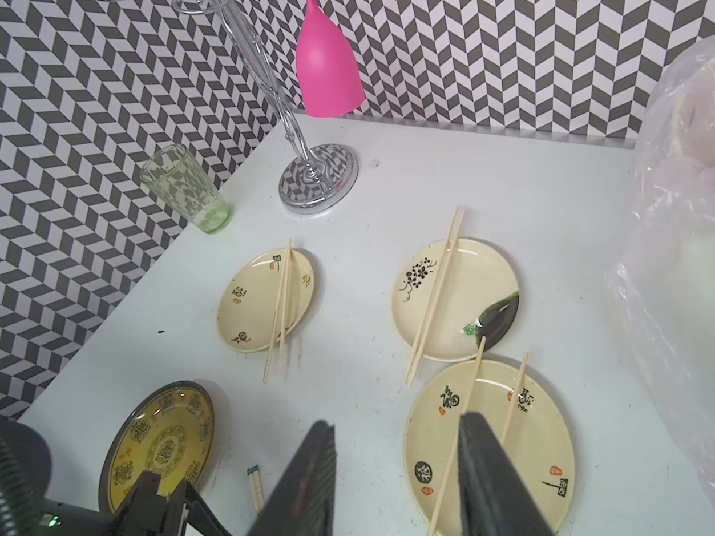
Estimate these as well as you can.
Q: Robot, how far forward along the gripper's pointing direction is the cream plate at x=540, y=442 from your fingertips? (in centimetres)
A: 16.7 centimetres
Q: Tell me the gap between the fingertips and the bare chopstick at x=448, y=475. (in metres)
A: 0.028 metres
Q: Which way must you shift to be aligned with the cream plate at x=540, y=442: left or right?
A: Right
